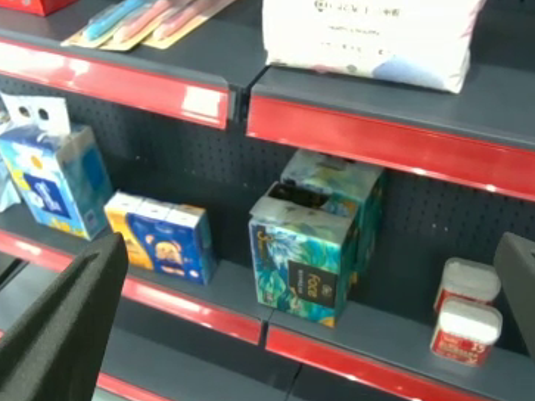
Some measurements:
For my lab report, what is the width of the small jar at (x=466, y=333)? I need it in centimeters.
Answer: roughly 7.8 cm
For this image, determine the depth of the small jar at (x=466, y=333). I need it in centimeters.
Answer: roughly 65.9 cm
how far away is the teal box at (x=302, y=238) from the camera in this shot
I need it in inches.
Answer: roughly 24.4 in
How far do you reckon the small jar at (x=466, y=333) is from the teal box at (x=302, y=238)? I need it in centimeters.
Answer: roughly 26.0 cm
